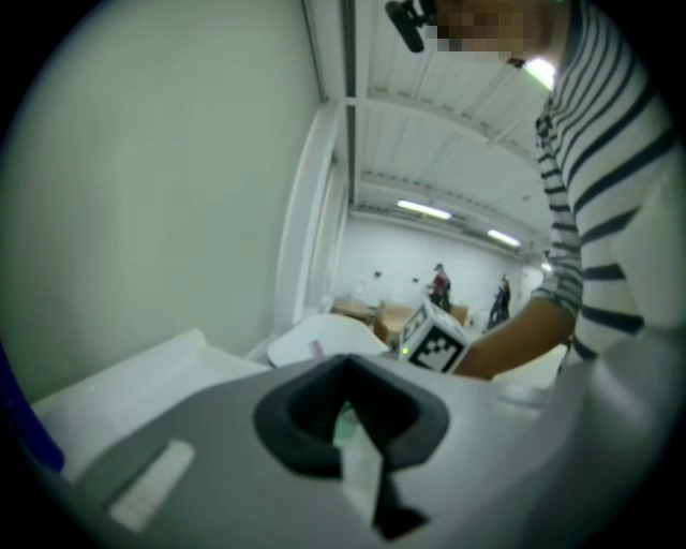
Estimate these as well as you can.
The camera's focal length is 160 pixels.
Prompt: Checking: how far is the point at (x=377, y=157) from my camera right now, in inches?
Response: 80.3

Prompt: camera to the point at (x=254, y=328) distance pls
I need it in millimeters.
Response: 846

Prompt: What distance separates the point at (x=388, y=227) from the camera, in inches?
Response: 145.7

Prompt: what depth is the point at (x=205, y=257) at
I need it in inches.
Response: 17.7

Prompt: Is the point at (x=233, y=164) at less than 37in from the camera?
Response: yes

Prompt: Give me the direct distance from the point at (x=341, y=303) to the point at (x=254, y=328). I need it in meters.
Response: 1.579

